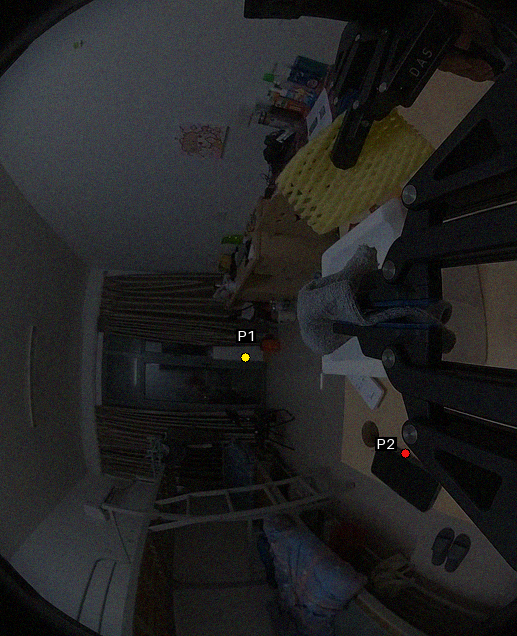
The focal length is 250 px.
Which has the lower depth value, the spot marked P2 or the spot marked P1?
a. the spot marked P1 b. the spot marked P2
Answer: b
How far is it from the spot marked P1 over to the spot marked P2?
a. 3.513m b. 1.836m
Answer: a
